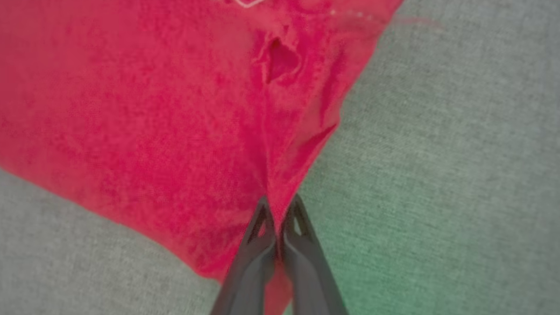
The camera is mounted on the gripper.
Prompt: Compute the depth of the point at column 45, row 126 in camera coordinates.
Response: 103 mm

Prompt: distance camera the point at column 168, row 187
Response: 101 mm

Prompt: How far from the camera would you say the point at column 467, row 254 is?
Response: 104 mm

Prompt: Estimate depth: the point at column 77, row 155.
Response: 102 mm

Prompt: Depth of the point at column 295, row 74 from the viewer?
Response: 95 mm

